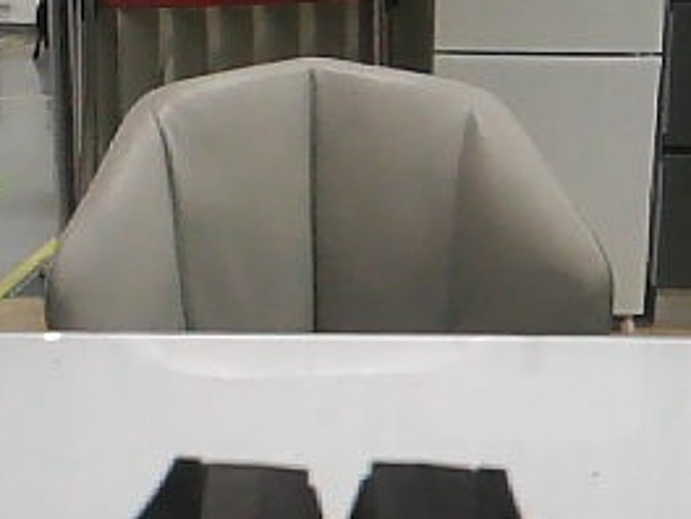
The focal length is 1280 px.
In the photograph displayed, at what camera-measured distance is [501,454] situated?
0.707 m

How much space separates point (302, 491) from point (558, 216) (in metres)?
1.031

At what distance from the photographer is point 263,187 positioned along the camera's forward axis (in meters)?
1.179

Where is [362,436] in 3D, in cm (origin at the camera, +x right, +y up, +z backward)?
(1.0, -10.1, -73.4)

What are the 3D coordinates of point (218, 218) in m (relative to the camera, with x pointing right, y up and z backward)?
(-0.115, 0.037, -1.161)

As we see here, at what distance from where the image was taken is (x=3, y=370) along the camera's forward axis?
844mm

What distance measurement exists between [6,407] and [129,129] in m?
0.432

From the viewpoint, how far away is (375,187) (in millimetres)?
1180

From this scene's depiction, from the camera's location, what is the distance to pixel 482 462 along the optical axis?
699mm

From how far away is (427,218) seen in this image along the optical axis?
1169mm

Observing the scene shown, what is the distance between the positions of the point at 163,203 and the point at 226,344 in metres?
0.272

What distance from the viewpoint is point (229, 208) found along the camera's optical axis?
3.821ft

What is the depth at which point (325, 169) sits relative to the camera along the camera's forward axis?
1.196 meters

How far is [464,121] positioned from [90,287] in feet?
1.225

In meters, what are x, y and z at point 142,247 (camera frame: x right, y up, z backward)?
(-0.175, 0.010, -1.107)

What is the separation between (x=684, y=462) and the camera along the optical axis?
697mm
